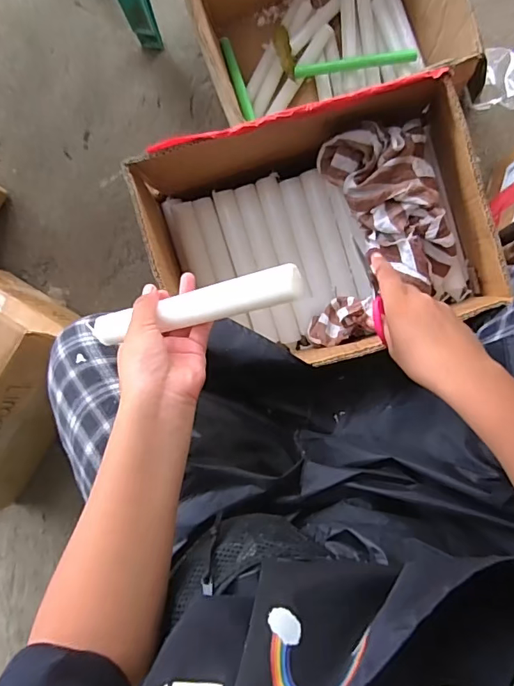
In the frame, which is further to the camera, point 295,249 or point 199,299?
point 295,249

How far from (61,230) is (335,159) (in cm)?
75.4

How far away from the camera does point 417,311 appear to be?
15.70 inches

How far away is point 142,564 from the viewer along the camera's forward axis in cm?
34.9

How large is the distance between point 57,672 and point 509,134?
109.2 cm

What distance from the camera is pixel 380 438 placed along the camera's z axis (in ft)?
1.653

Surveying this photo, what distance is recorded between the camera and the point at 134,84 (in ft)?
3.389

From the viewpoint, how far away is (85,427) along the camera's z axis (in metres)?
0.488

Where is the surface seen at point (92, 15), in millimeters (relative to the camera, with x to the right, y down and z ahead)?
(-372, -745, 1060)

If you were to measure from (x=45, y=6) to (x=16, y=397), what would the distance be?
89.7 centimetres

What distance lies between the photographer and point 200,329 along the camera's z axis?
43.0cm

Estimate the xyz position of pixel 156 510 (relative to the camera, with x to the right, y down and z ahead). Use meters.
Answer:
(-0.072, 0.121, 0.361)

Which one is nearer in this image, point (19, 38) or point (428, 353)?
point (428, 353)

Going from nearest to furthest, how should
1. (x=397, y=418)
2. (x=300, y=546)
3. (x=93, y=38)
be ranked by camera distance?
(x=300, y=546) < (x=397, y=418) < (x=93, y=38)

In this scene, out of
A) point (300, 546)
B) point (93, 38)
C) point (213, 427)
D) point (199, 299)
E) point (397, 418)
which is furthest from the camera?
point (93, 38)

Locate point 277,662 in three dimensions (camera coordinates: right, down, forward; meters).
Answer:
(0.010, 0.146, 0.229)

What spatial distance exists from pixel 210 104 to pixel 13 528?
100.5cm

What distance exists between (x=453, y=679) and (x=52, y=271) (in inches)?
40.77

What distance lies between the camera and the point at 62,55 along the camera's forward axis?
1.055 m

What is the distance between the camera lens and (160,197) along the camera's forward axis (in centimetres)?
63.2

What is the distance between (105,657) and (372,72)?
1032mm

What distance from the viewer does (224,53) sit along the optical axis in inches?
38.18
